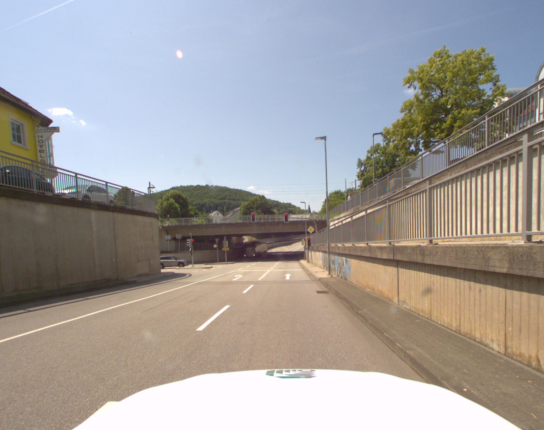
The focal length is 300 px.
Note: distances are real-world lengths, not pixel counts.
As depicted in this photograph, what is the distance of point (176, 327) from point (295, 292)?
20.3 feet

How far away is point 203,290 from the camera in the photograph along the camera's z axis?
518 inches

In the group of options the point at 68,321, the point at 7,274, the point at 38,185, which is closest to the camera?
the point at 68,321

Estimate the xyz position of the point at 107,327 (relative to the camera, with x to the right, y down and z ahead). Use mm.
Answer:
(-3463, 2373, 6394)

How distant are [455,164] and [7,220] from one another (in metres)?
13.9

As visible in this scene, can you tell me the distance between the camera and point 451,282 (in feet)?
15.8

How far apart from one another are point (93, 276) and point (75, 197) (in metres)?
3.85

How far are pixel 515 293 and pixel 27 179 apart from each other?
15.5 metres

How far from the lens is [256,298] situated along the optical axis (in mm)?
10570

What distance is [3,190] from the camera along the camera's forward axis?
11.2 meters

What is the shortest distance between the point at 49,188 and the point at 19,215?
2086 millimetres

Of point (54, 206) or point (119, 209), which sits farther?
point (119, 209)

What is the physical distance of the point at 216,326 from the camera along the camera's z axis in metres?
6.43

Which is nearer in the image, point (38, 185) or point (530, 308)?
point (530, 308)

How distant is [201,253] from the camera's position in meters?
53.1

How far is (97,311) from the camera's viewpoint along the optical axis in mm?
8559

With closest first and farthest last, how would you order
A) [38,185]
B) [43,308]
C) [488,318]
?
[488,318] < [43,308] < [38,185]

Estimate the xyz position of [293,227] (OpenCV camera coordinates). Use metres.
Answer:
(3.99, 2.48, 54.90)

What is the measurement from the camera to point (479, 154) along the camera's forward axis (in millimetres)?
4287

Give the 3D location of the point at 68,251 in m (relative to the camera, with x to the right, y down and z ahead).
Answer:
(-9.11, 1.67, 14.08)

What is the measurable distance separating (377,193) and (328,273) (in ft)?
24.0

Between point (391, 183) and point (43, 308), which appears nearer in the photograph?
point (43, 308)

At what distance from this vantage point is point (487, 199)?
13.6ft
